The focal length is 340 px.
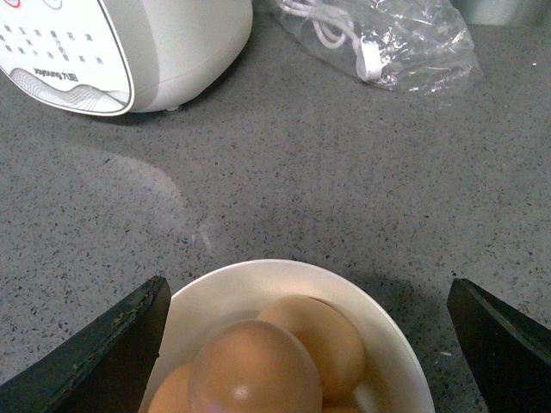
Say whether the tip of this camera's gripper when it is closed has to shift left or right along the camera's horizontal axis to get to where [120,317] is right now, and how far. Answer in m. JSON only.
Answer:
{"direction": "left", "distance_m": 0.044}

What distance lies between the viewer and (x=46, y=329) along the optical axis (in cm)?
19.6

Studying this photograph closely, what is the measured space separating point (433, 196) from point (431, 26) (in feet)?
0.552

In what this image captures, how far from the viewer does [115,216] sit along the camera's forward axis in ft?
0.808

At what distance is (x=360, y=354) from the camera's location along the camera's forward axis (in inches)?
5.57

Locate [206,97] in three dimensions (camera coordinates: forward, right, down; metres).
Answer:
(0.336, -0.069, -0.111)

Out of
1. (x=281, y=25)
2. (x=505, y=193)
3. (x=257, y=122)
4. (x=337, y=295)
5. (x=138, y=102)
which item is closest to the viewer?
(x=337, y=295)

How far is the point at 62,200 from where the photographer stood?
260 mm

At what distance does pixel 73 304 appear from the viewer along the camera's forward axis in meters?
0.204

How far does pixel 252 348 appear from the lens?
0.312ft

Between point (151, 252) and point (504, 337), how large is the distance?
0.198 metres

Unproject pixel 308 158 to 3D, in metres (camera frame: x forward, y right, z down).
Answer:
(0.270, 0.025, -0.041)

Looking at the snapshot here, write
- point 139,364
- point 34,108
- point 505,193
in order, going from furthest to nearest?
point 34,108
point 505,193
point 139,364

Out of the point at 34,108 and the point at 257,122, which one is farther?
the point at 34,108

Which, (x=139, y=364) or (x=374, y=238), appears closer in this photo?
(x=139, y=364)

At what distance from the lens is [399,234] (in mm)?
219

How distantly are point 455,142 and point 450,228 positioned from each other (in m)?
0.089

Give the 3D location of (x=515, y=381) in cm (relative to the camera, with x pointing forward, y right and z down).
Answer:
(7.7, 5.4, 3.9)

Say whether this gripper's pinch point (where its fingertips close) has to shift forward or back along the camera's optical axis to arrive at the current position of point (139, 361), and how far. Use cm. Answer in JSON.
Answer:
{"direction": "back", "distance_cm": 1.7}

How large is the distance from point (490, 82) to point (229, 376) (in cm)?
35.5

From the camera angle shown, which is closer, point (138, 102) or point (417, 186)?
point (417, 186)

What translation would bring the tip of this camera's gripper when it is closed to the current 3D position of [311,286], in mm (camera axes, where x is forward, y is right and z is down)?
(53, 8, 12)

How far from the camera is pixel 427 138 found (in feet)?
0.907

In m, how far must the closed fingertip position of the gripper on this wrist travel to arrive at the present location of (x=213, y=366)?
0.033

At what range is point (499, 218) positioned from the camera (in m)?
0.222

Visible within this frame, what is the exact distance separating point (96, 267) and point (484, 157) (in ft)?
0.940

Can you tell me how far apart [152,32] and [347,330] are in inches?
9.20
